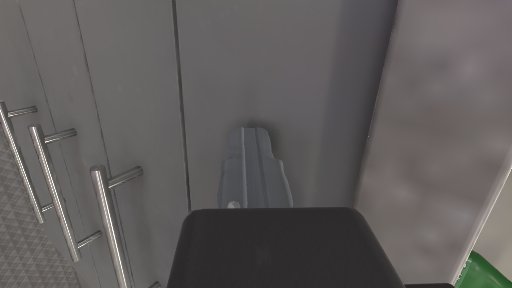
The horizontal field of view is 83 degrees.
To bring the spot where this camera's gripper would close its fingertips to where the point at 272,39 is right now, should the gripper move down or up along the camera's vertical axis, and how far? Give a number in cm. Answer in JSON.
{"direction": "up", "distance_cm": 5.0}

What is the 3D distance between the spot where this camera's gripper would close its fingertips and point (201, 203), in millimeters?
92

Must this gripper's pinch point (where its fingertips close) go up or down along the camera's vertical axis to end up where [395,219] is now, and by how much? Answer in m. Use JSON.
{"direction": "down", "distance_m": 0.029}

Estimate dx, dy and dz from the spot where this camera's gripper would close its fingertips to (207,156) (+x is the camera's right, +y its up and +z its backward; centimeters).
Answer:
(-3.1, -1.1, -4.1)

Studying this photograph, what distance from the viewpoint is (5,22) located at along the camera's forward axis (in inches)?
14.79

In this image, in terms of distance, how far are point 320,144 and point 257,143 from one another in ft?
0.106

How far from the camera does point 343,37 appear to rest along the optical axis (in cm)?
12.4

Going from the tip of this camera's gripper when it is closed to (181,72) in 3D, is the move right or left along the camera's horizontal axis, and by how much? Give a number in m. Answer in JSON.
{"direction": "left", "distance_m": 0.046}

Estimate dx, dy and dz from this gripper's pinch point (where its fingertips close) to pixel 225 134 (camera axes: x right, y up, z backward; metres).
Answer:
(-0.016, 0.004, -0.022)

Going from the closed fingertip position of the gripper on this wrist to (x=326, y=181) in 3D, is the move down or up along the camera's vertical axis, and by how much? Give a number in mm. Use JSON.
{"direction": "down", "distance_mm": 22}

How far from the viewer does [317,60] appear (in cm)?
13.5

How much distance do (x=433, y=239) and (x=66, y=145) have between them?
42.8 centimetres

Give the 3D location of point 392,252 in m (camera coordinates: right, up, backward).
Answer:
(0.052, -0.041, -0.110)

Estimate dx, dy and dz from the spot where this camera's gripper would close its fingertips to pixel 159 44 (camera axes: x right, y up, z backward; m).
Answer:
(-0.062, 0.067, -0.032)

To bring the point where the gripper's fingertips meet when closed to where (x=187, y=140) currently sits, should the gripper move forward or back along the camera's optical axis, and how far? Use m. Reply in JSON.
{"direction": "forward", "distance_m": 0.050}

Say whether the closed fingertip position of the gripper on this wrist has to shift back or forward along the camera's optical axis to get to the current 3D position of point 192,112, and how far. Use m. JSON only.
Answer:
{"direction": "forward", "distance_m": 0.035}

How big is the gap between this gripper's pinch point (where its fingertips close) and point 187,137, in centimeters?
6.7

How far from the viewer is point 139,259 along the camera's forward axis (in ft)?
1.195

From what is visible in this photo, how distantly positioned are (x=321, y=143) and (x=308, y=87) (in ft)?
0.095

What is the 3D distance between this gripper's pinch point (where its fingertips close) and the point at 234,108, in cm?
2.3
